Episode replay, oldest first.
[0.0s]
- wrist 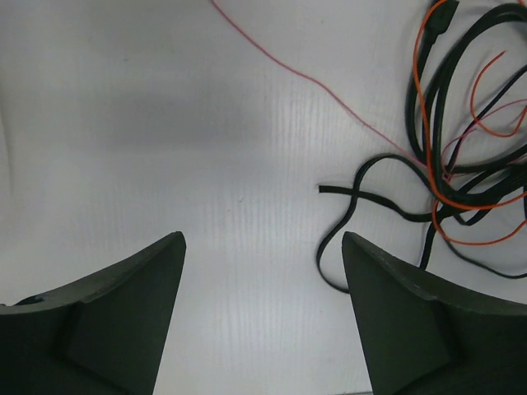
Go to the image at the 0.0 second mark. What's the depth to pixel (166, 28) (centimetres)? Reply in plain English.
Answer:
Roughly 20.3cm from the viewpoint.
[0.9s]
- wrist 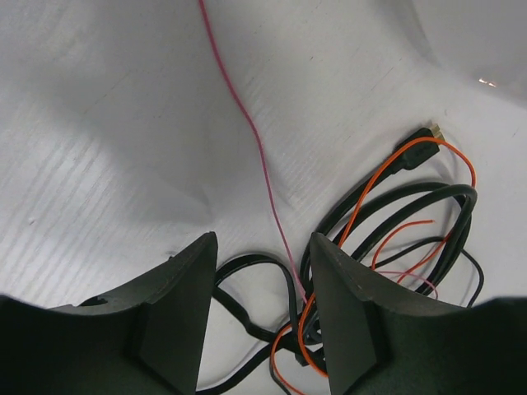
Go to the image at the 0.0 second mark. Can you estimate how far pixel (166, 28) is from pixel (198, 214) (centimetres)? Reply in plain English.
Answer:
Looks like 12.6cm.
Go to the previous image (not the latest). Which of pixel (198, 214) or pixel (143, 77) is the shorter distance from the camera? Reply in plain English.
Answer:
That's pixel (143, 77).
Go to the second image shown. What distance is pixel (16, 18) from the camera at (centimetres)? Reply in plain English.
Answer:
About 9.9cm.
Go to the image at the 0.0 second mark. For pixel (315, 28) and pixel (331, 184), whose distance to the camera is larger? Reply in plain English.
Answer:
Farther: pixel (331, 184)
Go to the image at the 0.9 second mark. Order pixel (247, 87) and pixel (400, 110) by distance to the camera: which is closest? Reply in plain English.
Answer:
That's pixel (247, 87).
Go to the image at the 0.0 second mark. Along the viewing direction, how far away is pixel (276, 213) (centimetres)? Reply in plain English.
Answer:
It's 24.9cm away.
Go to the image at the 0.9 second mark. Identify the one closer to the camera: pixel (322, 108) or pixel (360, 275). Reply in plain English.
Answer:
Pixel (360, 275) is closer.
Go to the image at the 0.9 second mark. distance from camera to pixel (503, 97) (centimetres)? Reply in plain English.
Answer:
Approximately 18.3cm.
